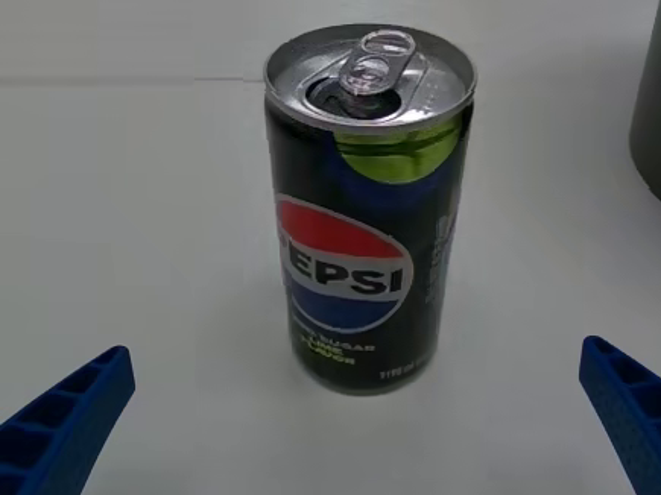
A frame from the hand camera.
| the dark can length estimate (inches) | 4.5 |
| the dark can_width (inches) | 1.9 |
